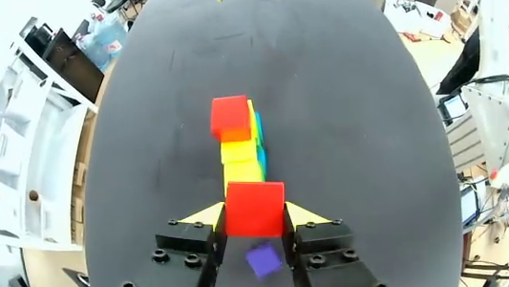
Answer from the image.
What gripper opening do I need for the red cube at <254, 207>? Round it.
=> 0.03 metres, roughly.
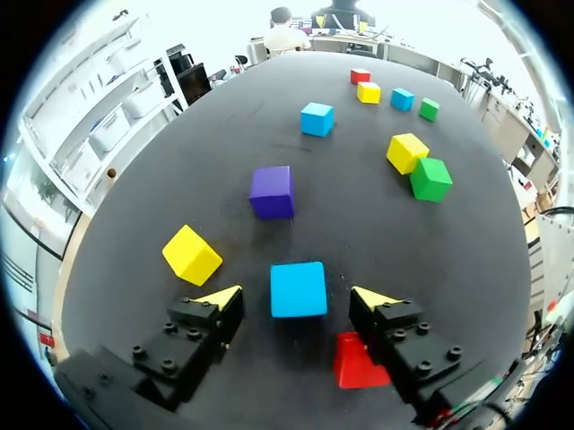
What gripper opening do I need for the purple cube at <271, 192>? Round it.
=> 0.03 metres, roughly.
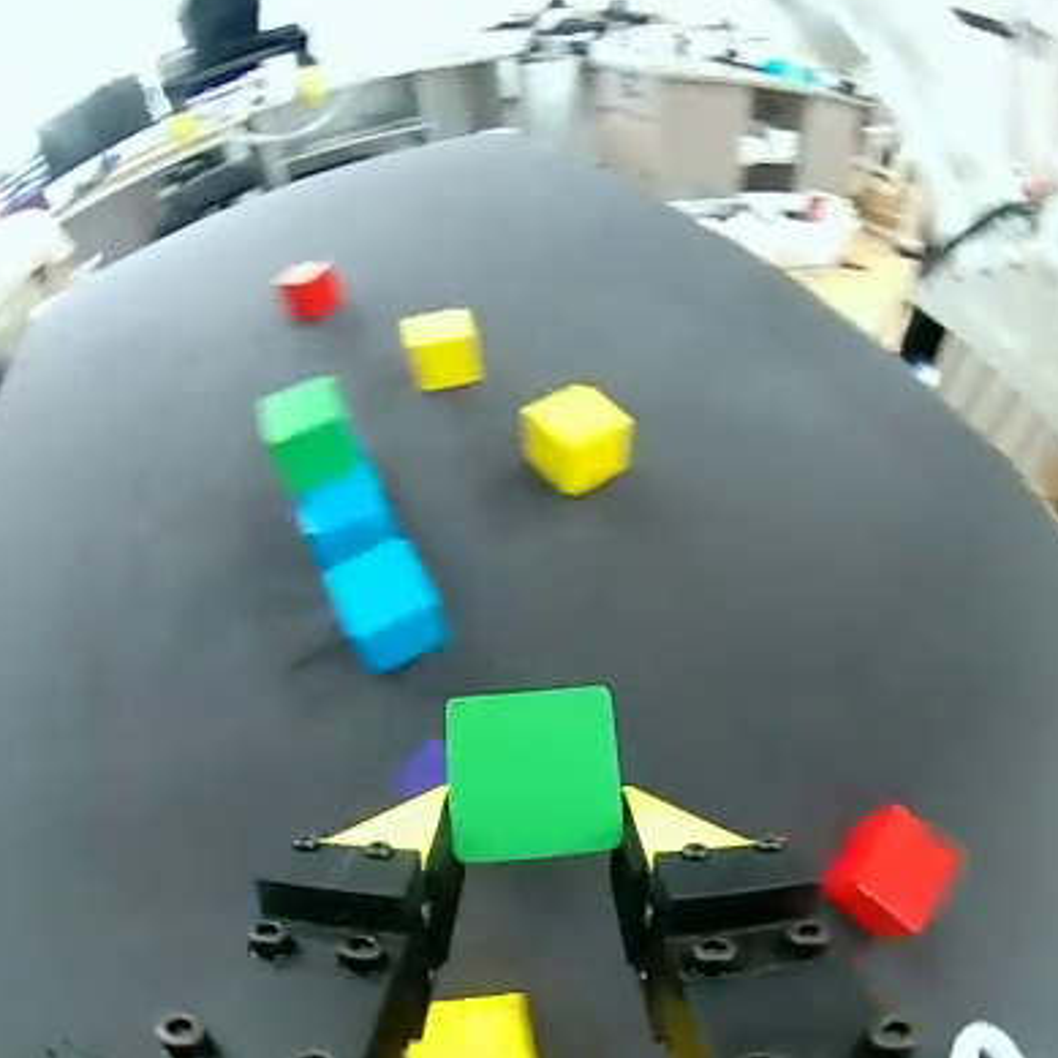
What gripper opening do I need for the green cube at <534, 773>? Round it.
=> 0.03 metres, roughly.
